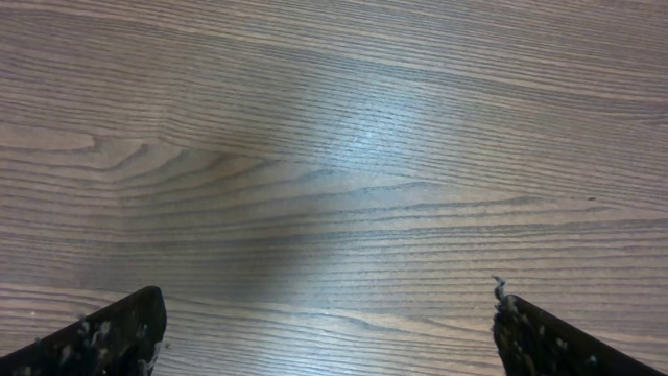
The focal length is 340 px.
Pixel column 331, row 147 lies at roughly 279 mm from the camera.
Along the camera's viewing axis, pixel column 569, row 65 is 294 mm out.
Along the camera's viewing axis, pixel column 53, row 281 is 266 mm out.
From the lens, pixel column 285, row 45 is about 268 mm away.
